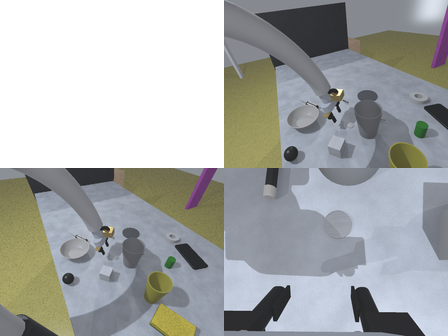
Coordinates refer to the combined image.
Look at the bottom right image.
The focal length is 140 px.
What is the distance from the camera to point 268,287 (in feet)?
0.418

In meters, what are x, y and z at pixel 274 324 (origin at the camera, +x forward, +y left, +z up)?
(0.125, 0.053, -0.062)

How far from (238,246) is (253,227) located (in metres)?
0.021

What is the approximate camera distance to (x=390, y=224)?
0.420ft

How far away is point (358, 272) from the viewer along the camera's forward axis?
0.412 ft

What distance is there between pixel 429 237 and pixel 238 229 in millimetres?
171

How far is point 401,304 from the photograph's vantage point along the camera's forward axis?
4.81 inches

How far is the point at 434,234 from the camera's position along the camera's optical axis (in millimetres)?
126

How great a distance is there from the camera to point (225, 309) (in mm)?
127

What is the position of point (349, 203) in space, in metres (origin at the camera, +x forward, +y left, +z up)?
(0.131, -0.012, 0.044)

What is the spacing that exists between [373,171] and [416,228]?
0.061 m

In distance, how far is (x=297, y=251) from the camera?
129 mm

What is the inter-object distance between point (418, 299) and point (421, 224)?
0.064 metres

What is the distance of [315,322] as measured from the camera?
0.124 metres

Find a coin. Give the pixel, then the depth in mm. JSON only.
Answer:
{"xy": [337, 224], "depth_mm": 128}
